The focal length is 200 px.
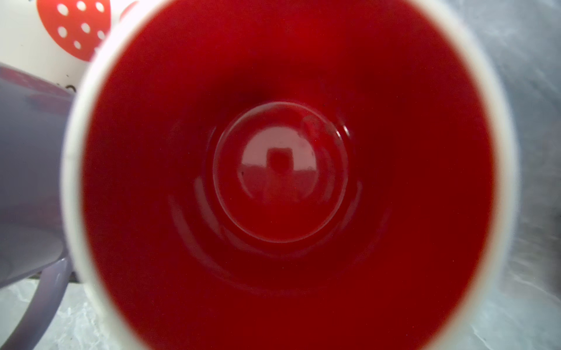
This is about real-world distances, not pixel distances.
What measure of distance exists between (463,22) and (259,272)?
171 mm

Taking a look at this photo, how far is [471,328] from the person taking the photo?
12.2cm

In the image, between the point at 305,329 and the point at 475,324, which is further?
the point at 475,324

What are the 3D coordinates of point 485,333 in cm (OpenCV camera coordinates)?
(13.2, 9.6, 12.2)

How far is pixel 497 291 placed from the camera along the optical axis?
120mm

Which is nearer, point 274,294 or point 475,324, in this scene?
point 274,294

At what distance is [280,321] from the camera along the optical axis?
0.211 feet

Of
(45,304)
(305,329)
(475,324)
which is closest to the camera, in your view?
(305,329)

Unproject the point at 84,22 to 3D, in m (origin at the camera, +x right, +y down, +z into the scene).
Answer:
(-0.116, -0.084, 0.121)

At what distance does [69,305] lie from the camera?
0.134m

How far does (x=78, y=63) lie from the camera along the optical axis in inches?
4.80

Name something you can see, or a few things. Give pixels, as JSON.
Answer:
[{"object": "lilac mug", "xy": [27, 151]}, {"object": "red-lined white mug", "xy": [282, 169]}]

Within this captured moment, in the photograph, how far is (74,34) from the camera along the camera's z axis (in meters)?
0.121

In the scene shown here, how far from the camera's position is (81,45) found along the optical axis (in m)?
0.121

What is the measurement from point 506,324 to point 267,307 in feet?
0.525

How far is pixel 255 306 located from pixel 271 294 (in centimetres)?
1.0

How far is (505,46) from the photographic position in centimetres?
11.4
